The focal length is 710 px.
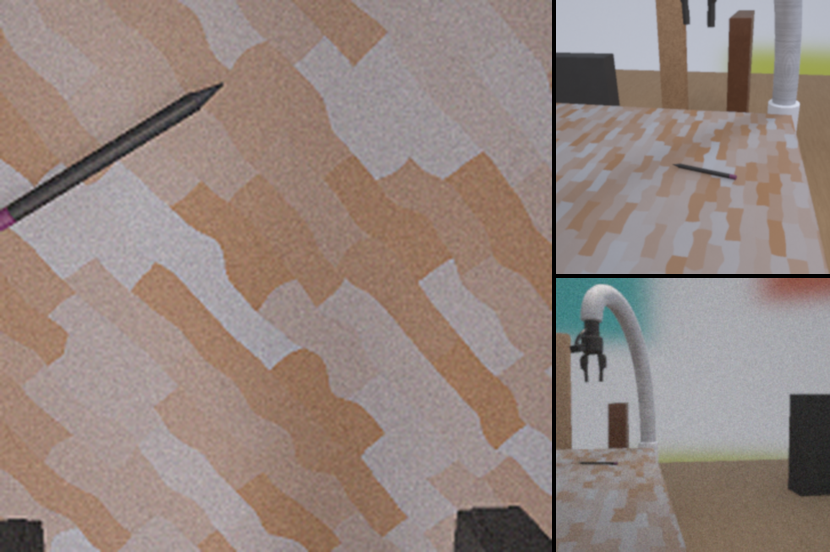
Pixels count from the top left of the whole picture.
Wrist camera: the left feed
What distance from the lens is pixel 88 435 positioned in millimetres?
383

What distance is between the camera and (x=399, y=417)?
407 mm

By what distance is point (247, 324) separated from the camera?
0.378 meters

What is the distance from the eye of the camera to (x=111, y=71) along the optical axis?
33.3cm

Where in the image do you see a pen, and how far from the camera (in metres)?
(101, 157), 0.334 metres

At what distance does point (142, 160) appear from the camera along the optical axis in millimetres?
347

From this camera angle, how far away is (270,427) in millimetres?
397

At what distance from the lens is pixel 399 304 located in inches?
15.25
